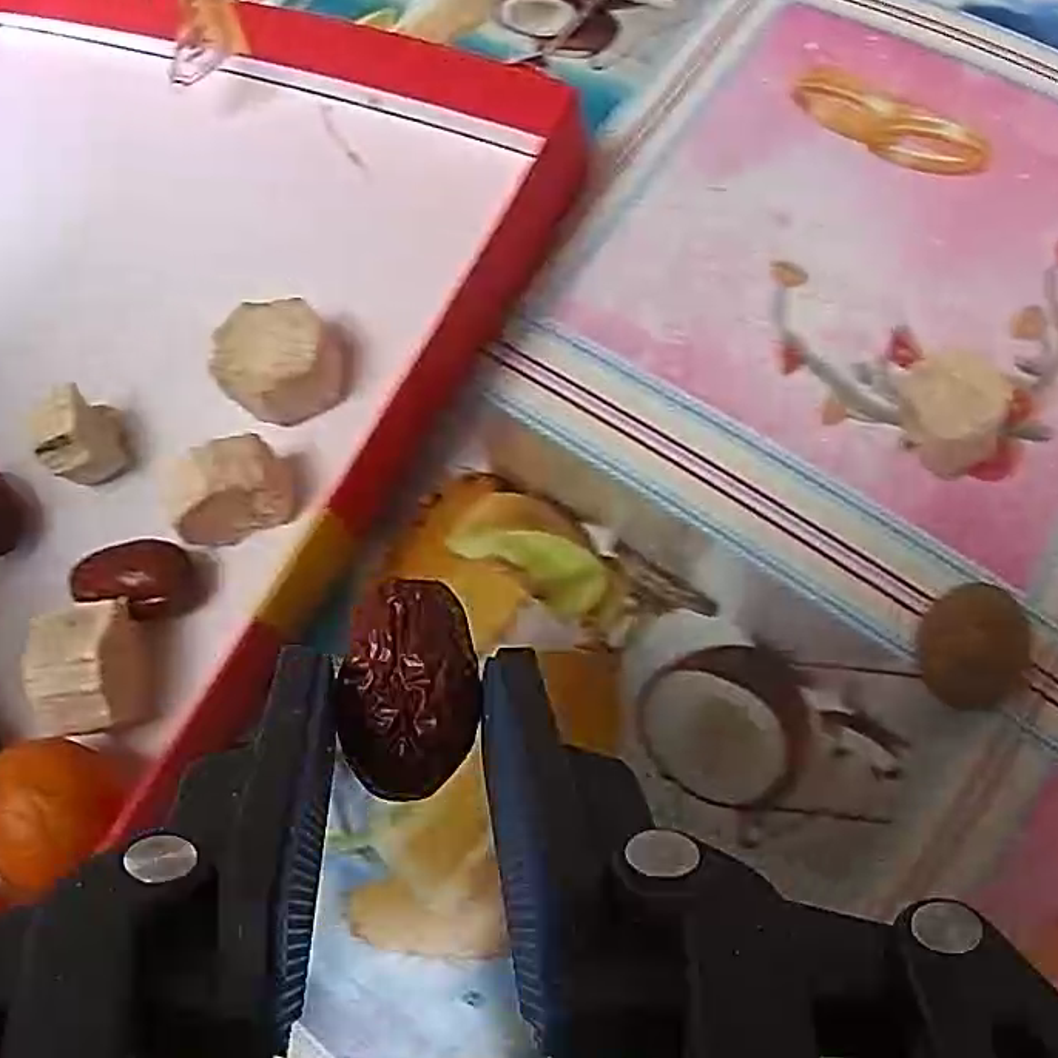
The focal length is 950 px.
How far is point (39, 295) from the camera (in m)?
0.257
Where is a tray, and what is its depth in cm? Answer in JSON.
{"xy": [19, 216], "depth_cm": 27.5}
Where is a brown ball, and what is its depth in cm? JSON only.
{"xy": [970, 640], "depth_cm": 13.8}
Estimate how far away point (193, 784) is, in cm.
9.1
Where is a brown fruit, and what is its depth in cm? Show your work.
Location: (404, 690)
Edge pixels: (408, 580), (408, 799)
Apparent size = 799 - 580 = 219 px
Physical size ~ 2.9 cm
Depth = focal length * physical size / apparent size = 950 * 2.9 / 219 = 12.6 cm
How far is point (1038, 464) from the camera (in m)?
0.160
